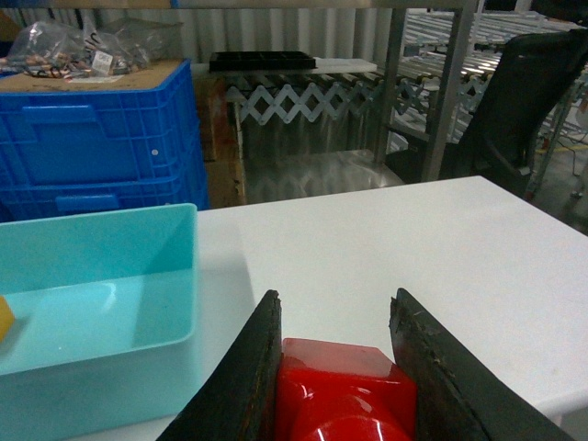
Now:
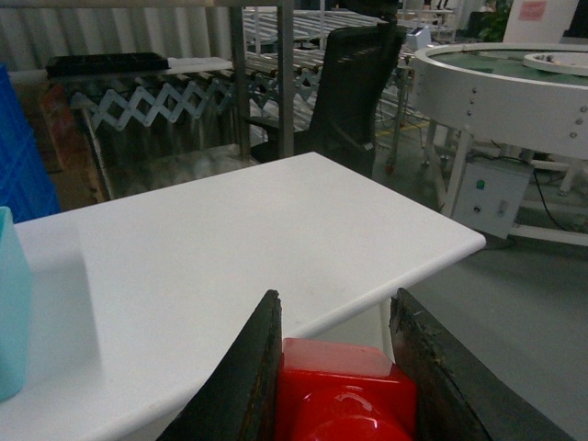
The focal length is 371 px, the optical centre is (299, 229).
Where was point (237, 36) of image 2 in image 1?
[395, 39]
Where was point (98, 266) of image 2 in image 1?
[260, 275]
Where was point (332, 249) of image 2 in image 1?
[523, 305]
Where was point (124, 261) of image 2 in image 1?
[285, 273]
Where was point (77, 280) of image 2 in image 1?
[241, 287]
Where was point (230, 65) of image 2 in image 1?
[374, 68]
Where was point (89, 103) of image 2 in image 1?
[241, 97]
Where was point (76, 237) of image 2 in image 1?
[237, 237]
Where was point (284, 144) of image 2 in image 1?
[431, 159]
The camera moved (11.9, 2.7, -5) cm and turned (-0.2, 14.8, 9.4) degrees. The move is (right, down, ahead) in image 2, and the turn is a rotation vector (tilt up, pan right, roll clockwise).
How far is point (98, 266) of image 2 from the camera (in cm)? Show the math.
Match in image 1: (260, 275)
Lens distortion: small
Corrected for the turn = (260, 275) rotated by (0.2, -14.8, -9.4) degrees = (167, 291)
Parallax in x = 167 − 98 = 69 px
Pixels from centre = 167 − 299 = -132 px
Depth = (focal length × move right − pixels from centre × move ahead) / parallax = (371 × 11.9 − (-132) × (-5)) / 69 = (4414.9 − 660) / 69 = 3754.9 / 69 = 54.4 cm
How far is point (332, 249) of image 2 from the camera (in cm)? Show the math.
Match in image 1: (523, 305)
Lens distortion: small
Corrected for the turn = (523, 305) rotated by (0.2, -14.8, -9.4) degrees = (416, 269)
Parallax in x = 416 − 332 = 84 px
Pixels from centre = 416 − 299 = 117 px
Depth = (focal length × move right − pixels from centre × move ahead) / parallax = (371 × 11.9 − 117 × (-5)) / 84 = (4414.9 − (-585)) / 84 = 4999.9 / 84 = 59.5 cm
